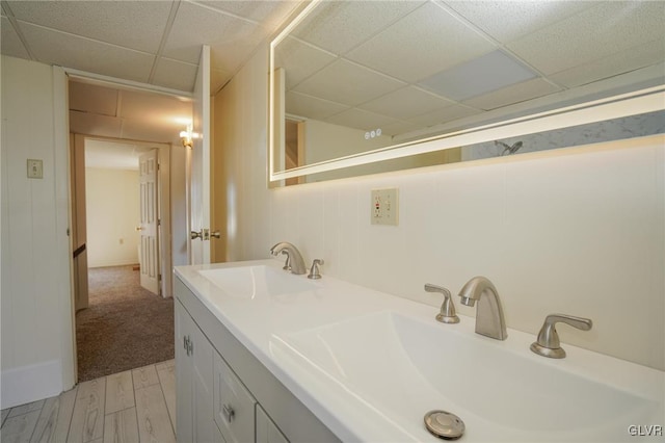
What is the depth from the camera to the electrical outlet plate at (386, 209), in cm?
90.6
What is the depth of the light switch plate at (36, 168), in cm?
177.9
